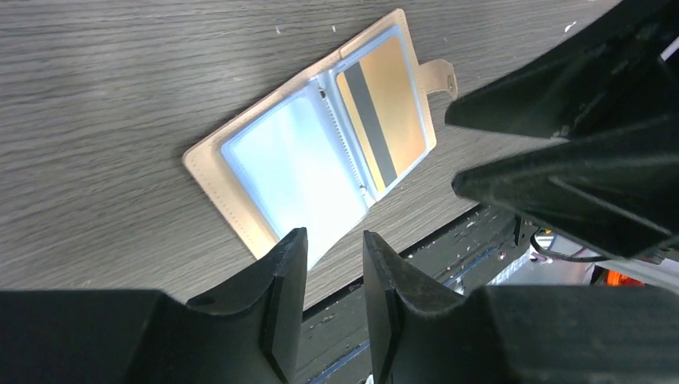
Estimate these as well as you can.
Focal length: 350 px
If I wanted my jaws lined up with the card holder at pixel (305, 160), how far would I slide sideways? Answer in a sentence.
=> I need to move sideways to line up with the card holder at pixel (305, 160), and the move is 15 mm to the left.
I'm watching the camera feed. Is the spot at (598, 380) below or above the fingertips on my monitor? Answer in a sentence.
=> The spot at (598, 380) appears below the fingertips in the picture.
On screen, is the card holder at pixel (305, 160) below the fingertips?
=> No.
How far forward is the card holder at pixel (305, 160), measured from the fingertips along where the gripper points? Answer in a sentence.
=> Along the gripper's pointing direction, the card holder at pixel (305, 160) lies ahead of the fingertips by 55 mm.
